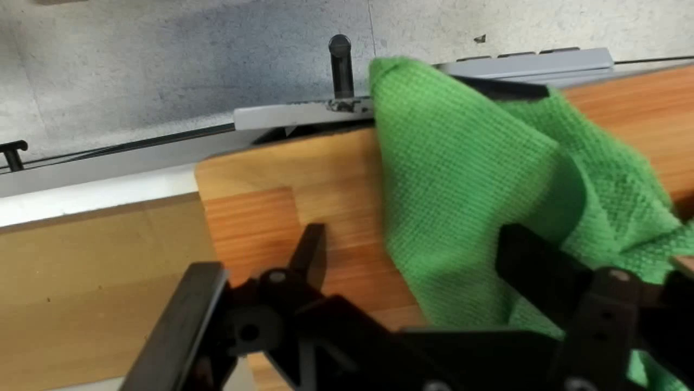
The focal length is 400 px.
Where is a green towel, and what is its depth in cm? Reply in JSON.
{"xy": [478, 152], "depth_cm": 13.7}
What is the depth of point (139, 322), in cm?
27.3
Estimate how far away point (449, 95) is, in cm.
13.0
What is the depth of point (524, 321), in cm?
14.8
